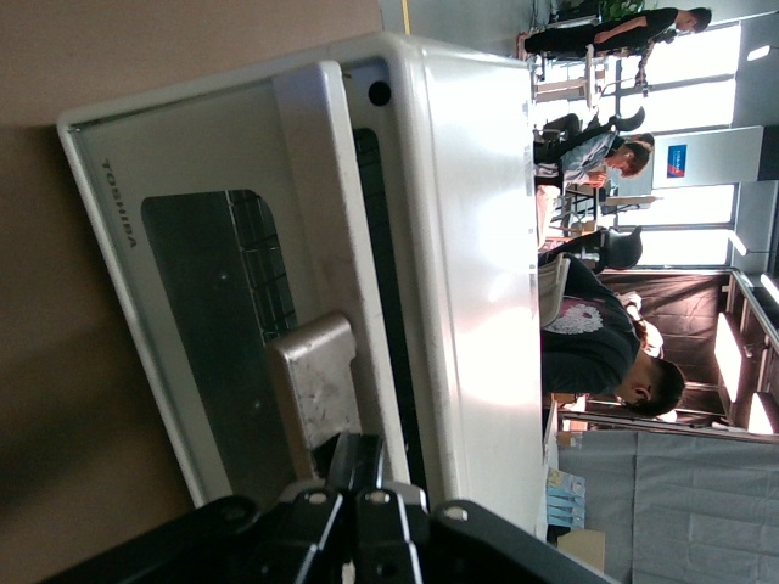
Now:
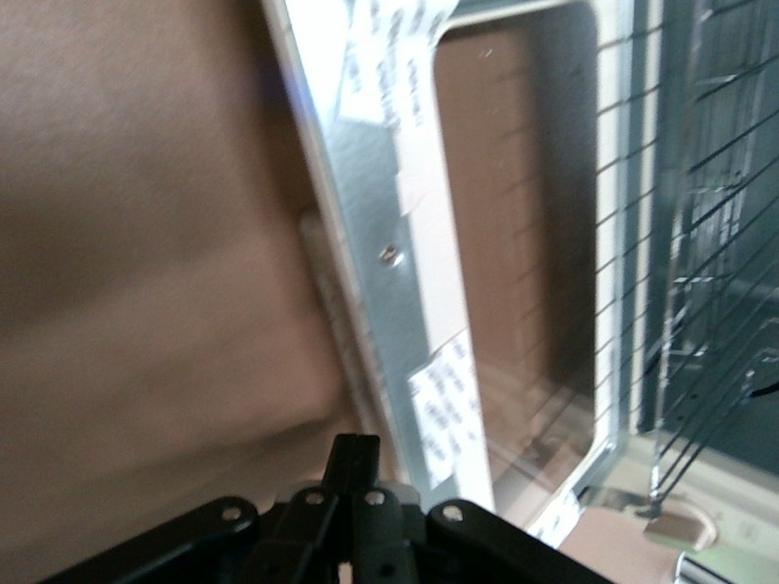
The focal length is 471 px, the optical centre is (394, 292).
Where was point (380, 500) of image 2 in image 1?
on the gripper
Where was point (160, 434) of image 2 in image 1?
out of view
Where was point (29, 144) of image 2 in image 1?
out of view
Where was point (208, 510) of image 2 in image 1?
on the gripper
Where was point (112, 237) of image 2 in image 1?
out of view
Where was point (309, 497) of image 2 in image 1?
on the gripper
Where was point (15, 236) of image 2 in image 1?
out of view
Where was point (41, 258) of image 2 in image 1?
out of view
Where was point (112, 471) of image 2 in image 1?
out of view
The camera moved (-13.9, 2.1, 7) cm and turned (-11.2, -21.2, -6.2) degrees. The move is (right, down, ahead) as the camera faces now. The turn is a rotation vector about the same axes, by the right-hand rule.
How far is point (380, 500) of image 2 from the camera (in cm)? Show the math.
In image 1: it moves with the camera, so can't triangulate
Estimated depth ≈ 10.6 cm
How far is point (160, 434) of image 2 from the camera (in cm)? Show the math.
In image 1: out of view, so can't triangulate
Estimated depth ≈ 13.0 cm
